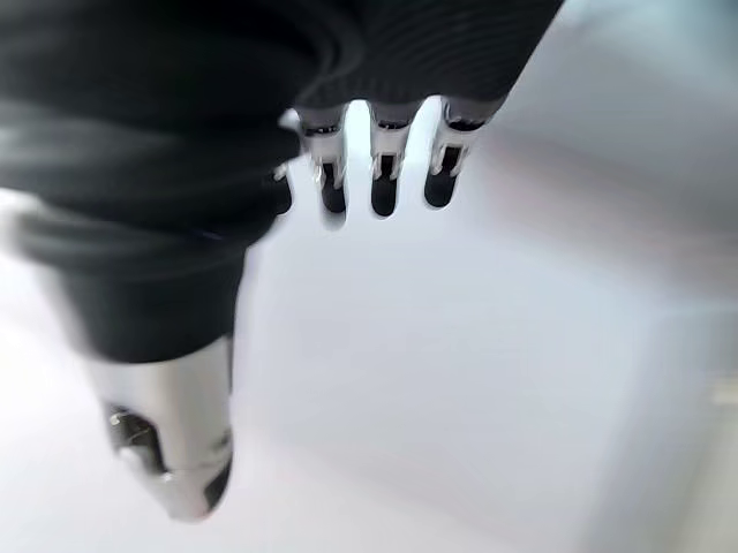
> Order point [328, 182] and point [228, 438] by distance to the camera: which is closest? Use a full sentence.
Comparing how far point [328, 182] and point [228, 438] are from the camera, the nearer is point [228, 438].
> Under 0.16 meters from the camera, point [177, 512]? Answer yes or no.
yes
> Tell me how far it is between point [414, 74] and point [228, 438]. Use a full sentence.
A string stretched from point [414, 74] to point [228, 438] would measure 0.099 meters.
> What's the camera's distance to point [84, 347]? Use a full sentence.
The depth of point [84, 347] is 0.069 meters.
